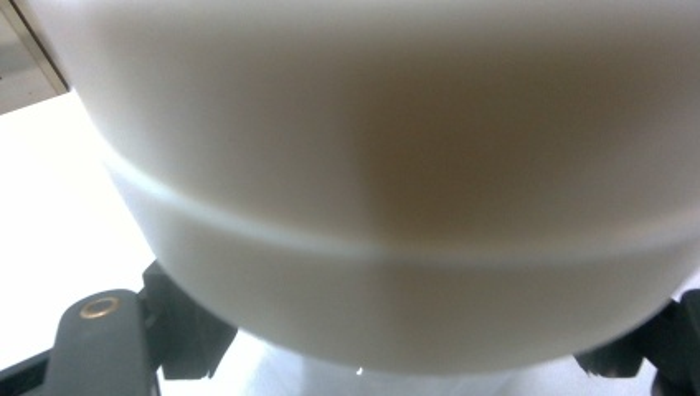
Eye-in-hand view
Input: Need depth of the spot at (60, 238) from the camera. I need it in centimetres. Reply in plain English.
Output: Relative to the camera, the spot at (60, 238) sits at a depth of 15.5 cm.
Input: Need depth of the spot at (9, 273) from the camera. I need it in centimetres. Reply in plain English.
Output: Relative to the camera, the spot at (9, 273) sits at a depth of 14.3 cm.
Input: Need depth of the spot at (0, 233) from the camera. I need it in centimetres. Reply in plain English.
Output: Relative to the camera, the spot at (0, 233) sits at a depth of 15.8 cm.
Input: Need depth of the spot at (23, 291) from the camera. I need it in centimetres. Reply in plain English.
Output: Relative to the camera, the spot at (23, 291) sits at a depth of 13.7 cm.
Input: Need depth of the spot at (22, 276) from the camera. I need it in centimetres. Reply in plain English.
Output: Relative to the camera, the spot at (22, 276) sits at a depth of 14.2 cm.
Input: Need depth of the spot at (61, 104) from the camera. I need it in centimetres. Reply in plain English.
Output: Relative to the camera, the spot at (61, 104) sits at a depth of 28.2 cm.
